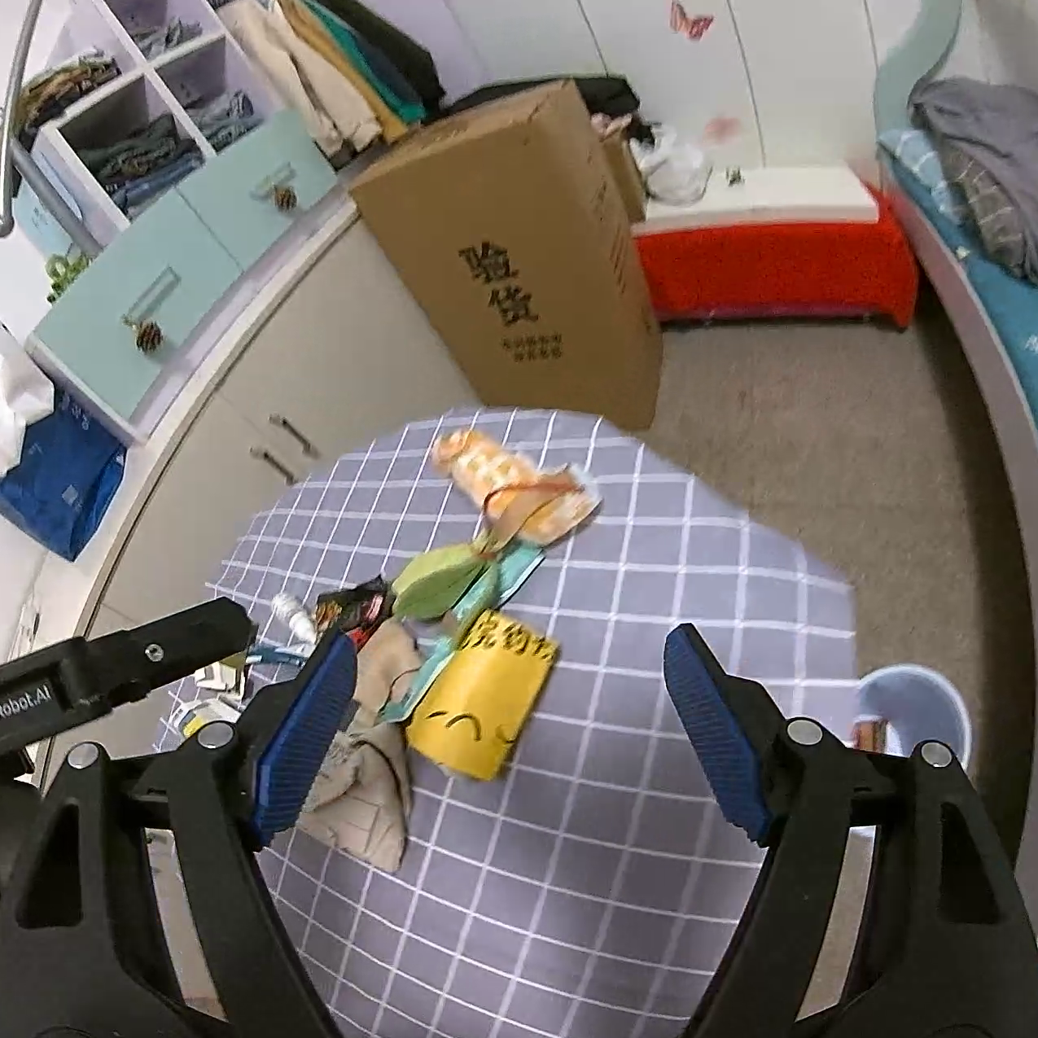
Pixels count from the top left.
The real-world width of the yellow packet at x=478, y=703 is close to 2.1in.
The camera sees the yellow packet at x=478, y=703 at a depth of 10.0in.
